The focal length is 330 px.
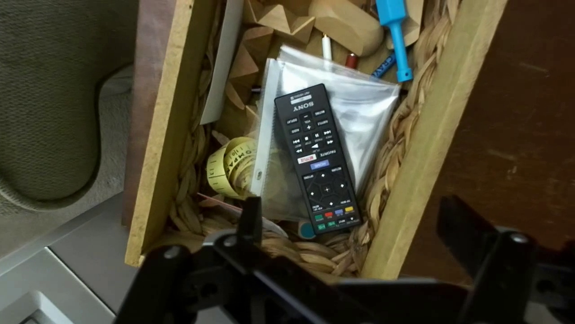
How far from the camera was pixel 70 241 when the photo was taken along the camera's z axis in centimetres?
30.3

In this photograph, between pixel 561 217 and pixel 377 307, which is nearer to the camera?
pixel 377 307

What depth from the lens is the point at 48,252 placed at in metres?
0.284

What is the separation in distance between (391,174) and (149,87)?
0.800 feet

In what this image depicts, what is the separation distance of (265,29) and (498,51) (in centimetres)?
22.5

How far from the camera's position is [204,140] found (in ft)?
0.956

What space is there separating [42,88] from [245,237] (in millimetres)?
263

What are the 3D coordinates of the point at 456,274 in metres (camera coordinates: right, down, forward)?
(0.184, 0.122, 0.361)

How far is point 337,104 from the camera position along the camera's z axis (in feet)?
0.943

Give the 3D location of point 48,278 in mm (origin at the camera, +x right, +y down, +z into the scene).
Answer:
(-197, 94, 270)

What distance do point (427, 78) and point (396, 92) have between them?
0.031 meters

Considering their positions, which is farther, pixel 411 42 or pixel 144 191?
pixel 411 42

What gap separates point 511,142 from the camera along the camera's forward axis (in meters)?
0.336

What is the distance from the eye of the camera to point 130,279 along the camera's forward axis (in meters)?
0.328

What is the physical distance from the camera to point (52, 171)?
0.963 feet

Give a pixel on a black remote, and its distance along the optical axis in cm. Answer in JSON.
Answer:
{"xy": [319, 158], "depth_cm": 28.3}

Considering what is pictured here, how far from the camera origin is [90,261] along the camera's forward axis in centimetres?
30.7

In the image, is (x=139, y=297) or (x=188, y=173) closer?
(x=139, y=297)
